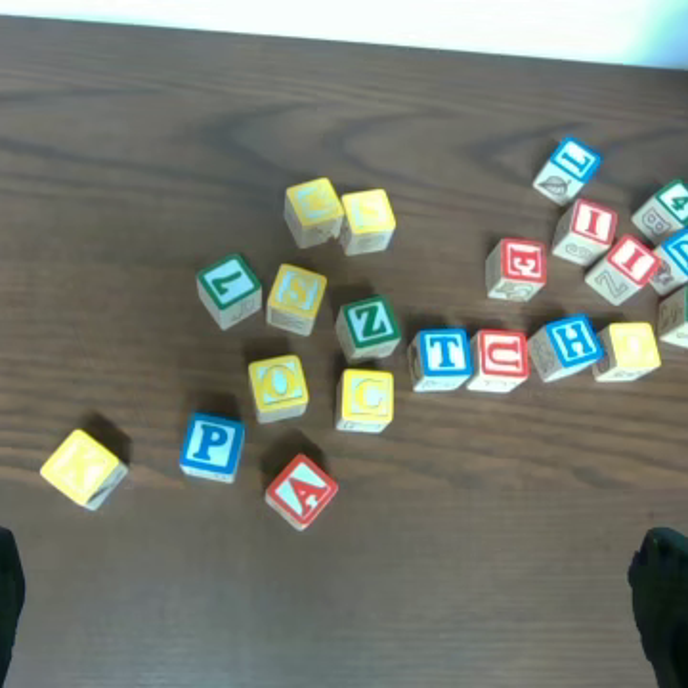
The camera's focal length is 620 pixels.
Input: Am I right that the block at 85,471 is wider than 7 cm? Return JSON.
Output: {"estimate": false}
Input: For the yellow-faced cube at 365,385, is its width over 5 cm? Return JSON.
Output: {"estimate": false}
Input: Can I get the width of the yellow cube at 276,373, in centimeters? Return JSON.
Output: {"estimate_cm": 3.1}
